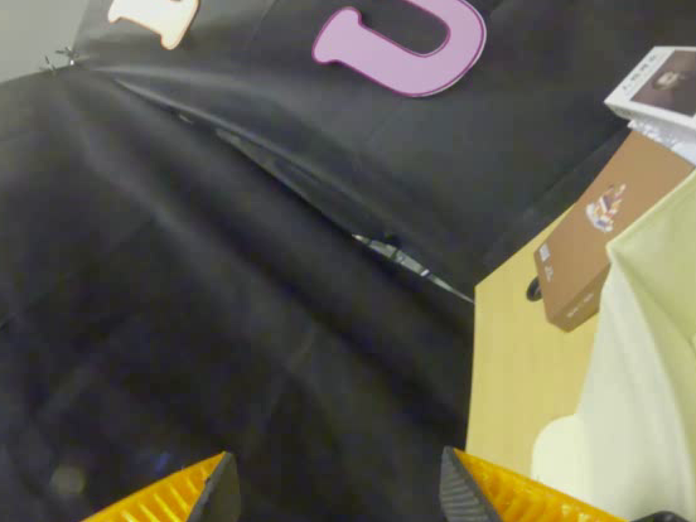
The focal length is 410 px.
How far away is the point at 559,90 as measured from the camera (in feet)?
2.181

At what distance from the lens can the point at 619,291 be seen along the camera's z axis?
234mm

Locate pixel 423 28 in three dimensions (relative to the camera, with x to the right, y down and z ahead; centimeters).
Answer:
(14.5, -52.4, 67.6)

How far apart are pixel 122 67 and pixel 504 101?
0.932 metres

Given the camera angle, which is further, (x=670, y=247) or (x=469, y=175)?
(x=469, y=175)

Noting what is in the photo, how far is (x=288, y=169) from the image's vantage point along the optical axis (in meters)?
0.901

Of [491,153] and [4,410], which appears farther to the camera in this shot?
[491,153]

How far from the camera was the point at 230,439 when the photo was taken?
1.756 ft

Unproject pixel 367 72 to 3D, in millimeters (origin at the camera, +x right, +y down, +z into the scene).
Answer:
(40, -441, 759)

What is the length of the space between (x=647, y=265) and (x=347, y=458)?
1.787 ft

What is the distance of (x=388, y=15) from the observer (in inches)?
26.63

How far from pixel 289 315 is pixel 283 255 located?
144 mm

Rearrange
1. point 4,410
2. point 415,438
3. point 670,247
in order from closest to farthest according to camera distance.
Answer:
point 670,247 → point 4,410 → point 415,438

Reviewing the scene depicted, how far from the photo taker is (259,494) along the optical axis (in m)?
0.497

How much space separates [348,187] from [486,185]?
29.6 centimetres

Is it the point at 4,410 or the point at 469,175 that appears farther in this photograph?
the point at 469,175

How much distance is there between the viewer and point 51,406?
442mm

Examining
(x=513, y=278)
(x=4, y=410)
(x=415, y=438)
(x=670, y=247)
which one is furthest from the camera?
(x=513, y=278)

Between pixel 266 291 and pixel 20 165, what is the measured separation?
1.979 ft

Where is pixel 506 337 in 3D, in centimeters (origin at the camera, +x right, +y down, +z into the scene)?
(26.4, 14.1, 64.1)

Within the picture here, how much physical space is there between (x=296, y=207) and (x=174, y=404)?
0.514 meters

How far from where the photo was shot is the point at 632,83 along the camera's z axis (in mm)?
512

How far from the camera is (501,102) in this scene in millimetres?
720
